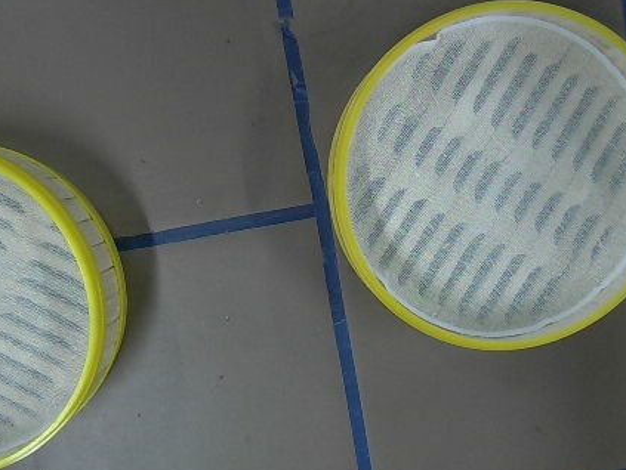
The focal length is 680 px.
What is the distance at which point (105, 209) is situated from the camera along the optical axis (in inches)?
19.30

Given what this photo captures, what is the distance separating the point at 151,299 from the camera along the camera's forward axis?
1.626 feet

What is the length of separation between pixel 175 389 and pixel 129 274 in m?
0.092

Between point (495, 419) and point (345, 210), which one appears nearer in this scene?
point (345, 210)

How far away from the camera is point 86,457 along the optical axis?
0.503m

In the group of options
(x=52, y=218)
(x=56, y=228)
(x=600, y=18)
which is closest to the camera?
(x=52, y=218)

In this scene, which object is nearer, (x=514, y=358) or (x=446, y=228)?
(x=446, y=228)

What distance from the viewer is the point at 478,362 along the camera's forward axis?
1.658 ft

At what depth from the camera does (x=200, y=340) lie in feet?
1.636

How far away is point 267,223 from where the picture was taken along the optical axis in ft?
1.621

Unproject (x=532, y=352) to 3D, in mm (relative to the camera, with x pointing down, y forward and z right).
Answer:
(87, 505, 162)

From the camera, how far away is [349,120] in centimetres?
44.4

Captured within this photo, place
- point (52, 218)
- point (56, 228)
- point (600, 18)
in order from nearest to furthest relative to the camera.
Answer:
point (52, 218), point (56, 228), point (600, 18)

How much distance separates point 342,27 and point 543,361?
284mm

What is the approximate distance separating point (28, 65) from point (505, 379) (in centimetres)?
41.1

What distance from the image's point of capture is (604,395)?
1.669 ft

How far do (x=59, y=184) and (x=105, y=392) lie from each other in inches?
6.14

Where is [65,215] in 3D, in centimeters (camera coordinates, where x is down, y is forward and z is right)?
(-1.2, 42.9, -15.5)

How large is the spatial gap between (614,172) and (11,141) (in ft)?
1.381

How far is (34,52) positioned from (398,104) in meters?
0.255

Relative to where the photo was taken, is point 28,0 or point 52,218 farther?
point 28,0

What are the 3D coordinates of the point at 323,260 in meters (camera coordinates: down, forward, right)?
(0.019, 0.497, 0.008)

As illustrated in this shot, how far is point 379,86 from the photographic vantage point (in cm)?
45.7
